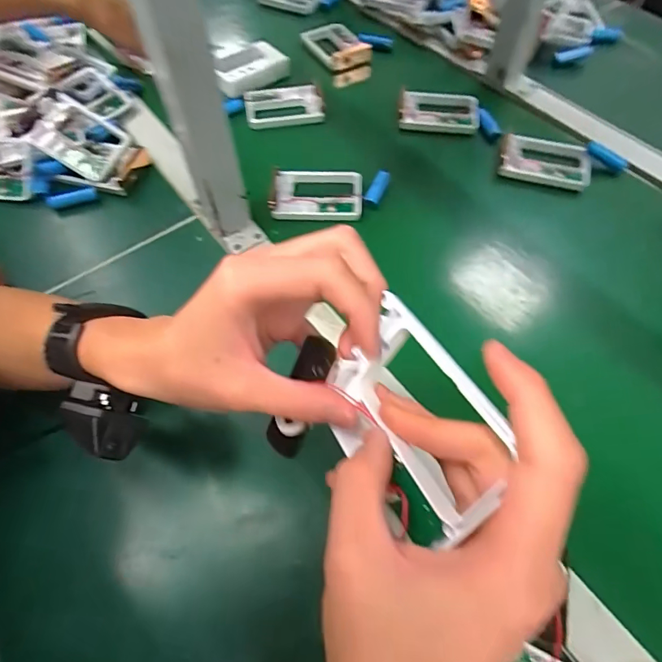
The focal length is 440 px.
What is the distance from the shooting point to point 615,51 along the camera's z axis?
669mm

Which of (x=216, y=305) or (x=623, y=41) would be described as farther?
(x=623, y=41)

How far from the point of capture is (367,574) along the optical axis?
14.6 cm

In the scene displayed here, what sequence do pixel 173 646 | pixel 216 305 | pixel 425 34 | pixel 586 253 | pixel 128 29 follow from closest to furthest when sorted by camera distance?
pixel 216 305, pixel 173 646, pixel 586 253, pixel 128 29, pixel 425 34

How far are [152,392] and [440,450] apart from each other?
5.67 inches

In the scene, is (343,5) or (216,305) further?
(343,5)

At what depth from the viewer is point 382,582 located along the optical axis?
0.143m

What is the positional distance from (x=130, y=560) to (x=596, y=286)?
0.496 meters

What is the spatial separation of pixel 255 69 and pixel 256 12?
0.910 ft

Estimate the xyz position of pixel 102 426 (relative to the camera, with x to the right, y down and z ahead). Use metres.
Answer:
(-0.134, 0.056, 0.260)

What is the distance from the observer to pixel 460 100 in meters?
0.586

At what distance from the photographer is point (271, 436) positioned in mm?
225

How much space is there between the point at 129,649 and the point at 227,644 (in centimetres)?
6.5

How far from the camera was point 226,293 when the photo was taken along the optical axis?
0.190 metres

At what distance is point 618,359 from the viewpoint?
1.471 ft

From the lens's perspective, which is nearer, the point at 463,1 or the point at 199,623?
the point at 199,623

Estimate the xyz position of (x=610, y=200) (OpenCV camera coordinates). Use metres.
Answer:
(0.312, -0.146, 0.494)

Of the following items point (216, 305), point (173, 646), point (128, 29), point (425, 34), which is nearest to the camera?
point (216, 305)

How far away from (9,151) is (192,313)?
47.8 centimetres

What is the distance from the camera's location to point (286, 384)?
197mm

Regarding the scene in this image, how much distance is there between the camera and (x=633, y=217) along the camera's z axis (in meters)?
0.481

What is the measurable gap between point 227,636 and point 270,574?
0.046 metres

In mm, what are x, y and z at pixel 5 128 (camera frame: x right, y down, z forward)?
(-382, -238, 521)
